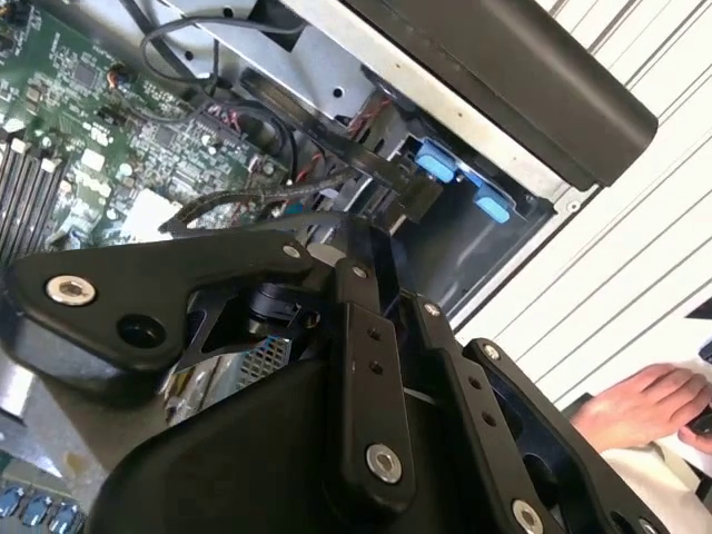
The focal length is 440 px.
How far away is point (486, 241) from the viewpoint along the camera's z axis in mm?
220

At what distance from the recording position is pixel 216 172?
0.322 m

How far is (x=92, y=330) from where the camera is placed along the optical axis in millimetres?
64

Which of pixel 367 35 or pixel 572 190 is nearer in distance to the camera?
pixel 367 35

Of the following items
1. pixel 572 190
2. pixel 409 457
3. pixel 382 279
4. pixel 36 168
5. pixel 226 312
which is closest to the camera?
pixel 409 457

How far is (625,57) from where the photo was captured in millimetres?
298

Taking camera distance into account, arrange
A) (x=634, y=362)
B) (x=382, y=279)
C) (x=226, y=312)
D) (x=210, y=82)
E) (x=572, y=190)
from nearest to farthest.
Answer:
(x=226, y=312) < (x=382, y=279) < (x=572, y=190) < (x=210, y=82) < (x=634, y=362)

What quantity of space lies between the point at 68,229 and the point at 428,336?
1.111 feet

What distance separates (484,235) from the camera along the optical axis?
0.225m

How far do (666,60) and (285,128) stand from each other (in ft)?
0.873

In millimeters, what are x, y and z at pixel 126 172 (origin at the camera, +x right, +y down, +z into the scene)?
(-164, -66, 314)

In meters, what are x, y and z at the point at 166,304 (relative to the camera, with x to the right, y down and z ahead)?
(-0.032, 0.007, 0.076)

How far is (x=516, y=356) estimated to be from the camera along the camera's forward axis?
43.1 centimetres

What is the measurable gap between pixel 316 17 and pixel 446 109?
54mm

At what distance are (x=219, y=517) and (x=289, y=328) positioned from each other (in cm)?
5.8

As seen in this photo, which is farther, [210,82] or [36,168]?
[36,168]

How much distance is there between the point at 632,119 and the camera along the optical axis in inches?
6.34

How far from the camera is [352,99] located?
223mm

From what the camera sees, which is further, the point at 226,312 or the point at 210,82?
the point at 210,82

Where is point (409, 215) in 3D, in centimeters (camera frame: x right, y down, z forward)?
(1.8, -1.6, 14.4)

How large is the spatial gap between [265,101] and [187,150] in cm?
15.9

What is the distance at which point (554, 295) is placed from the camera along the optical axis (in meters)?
0.395

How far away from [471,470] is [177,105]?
30.1 cm
